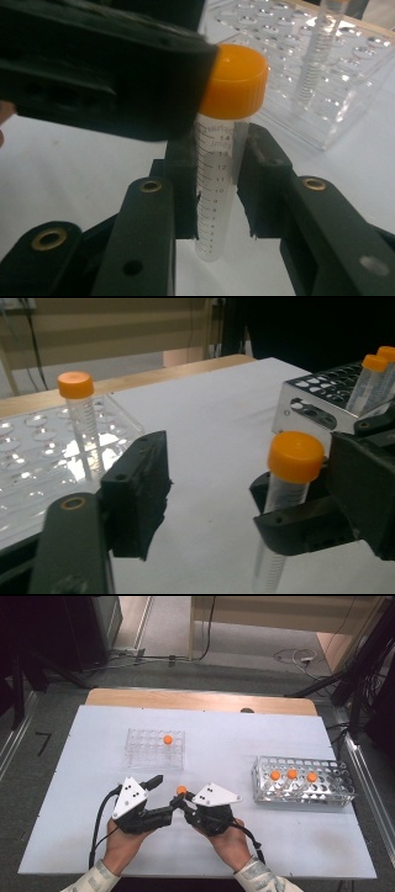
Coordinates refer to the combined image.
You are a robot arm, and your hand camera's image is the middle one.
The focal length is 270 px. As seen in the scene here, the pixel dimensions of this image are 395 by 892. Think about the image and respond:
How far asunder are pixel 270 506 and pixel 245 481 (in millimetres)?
168

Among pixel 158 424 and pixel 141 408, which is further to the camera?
pixel 141 408

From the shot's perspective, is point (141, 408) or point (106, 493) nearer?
point (106, 493)

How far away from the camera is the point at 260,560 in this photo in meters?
0.135

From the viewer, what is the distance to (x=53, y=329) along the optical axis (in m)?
1.354

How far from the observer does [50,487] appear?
8.16 inches

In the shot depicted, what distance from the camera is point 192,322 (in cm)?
171.6

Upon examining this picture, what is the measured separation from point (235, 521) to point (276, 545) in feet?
0.431

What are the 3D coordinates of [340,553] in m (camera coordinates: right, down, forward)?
(0.120, 0.091, 0.216)

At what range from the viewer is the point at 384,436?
120 millimetres

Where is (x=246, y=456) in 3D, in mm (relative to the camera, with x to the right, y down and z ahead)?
(59, 13, 320)

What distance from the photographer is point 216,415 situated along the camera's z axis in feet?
1.303

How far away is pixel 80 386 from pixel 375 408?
0.950 ft

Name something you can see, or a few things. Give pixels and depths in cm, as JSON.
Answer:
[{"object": "handed tube", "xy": [290, 483], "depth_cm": 10.5}]

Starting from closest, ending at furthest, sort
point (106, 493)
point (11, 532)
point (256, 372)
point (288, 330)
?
point (106, 493)
point (11, 532)
point (256, 372)
point (288, 330)

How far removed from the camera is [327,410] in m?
0.287

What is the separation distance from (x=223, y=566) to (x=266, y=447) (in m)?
0.173

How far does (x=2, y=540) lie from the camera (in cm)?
20.8
